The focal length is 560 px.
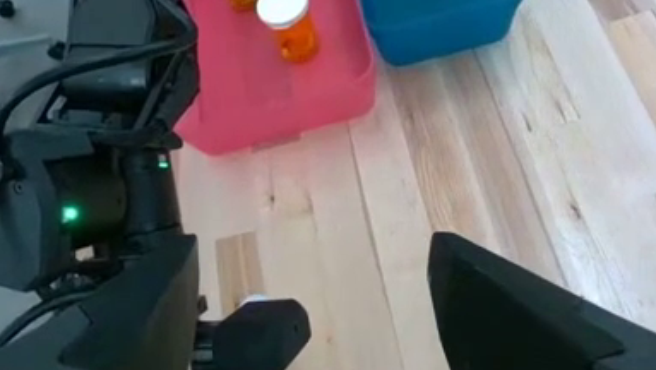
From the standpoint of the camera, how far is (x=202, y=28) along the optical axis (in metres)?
0.583

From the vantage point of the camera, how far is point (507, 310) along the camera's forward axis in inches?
3.17

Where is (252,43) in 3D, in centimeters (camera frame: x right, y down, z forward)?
(-7.8, -14.4, 55.8)

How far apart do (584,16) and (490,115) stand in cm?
12.0

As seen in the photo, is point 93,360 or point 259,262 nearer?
point 93,360

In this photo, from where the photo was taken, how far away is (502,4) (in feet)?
1.451

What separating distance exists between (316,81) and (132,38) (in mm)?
253

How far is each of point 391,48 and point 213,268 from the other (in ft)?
0.789

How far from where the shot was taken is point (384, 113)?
0.494 meters

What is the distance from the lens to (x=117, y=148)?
279 millimetres

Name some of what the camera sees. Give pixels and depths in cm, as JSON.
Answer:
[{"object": "red bin", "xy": [343, 89], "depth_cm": 45.4}]

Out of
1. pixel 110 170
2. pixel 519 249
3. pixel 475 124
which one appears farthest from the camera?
pixel 475 124

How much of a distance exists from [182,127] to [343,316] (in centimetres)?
20.5

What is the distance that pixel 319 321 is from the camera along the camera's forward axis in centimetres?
43.6

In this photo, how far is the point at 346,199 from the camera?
0.470 meters

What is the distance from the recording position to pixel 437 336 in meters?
0.414

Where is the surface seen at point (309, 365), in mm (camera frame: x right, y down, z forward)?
(-16, 135, 424)

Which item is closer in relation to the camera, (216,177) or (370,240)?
(370,240)
